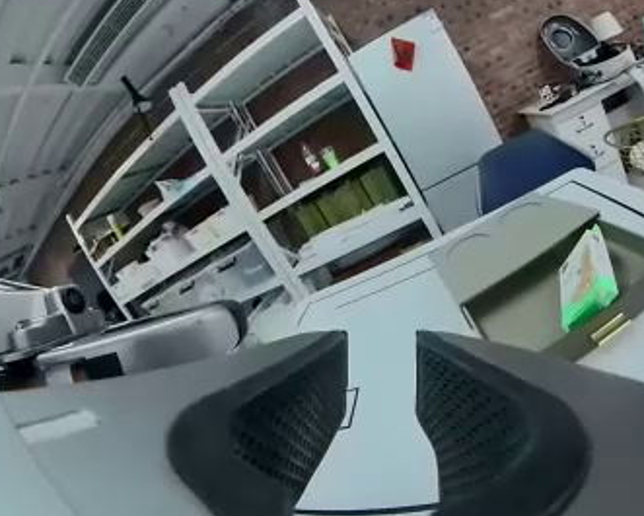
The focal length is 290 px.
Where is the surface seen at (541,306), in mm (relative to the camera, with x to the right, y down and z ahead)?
(267, 75, 311)

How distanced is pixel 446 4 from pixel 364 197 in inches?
59.10

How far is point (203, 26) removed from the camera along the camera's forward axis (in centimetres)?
186.1

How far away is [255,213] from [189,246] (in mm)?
829

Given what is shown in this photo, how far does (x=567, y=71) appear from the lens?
4.364 feet

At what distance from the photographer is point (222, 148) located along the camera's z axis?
237.1 centimetres

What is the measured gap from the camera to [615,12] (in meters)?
0.959

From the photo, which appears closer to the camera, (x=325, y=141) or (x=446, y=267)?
(x=446, y=267)

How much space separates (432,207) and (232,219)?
125.3cm

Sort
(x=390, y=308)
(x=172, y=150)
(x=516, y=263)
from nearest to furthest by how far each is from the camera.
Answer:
(x=516, y=263)
(x=390, y=308)
(x=172, y=150)

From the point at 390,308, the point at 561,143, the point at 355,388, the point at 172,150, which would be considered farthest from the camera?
the point at 172,150

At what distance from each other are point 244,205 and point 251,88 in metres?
0.926

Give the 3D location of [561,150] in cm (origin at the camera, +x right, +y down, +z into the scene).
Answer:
(83.7, -34.2, 77.1)

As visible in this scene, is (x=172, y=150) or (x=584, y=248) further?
(x=172, y=150)

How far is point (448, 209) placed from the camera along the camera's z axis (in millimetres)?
1520

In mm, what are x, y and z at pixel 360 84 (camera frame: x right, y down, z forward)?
(177, -889, 1339)

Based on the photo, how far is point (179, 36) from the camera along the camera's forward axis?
1837 millimetres

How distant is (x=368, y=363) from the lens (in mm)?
464

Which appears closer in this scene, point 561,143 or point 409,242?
point 561,143

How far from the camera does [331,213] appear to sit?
196.0 centimetres

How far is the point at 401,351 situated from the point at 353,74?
1350 mm

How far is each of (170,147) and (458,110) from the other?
7.038 ft

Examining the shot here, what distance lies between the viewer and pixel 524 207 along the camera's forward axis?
0.440 meters
